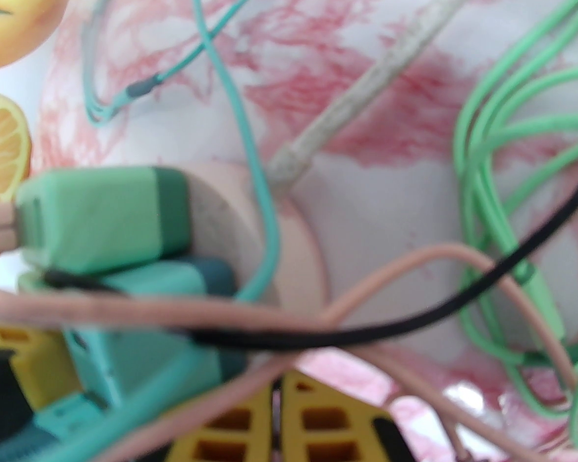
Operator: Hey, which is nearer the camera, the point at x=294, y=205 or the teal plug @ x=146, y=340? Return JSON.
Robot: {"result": "teal plug @ x=146, y=340"}
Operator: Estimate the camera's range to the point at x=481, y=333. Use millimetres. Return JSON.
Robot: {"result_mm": 84}
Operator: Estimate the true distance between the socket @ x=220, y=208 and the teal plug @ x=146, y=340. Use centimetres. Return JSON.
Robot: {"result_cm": 4.2}
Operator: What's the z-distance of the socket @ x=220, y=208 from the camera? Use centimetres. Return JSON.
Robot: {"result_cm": 9.1}
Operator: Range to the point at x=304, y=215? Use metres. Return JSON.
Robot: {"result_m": 0.112}
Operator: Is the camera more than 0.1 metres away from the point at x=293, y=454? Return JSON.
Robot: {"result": false}
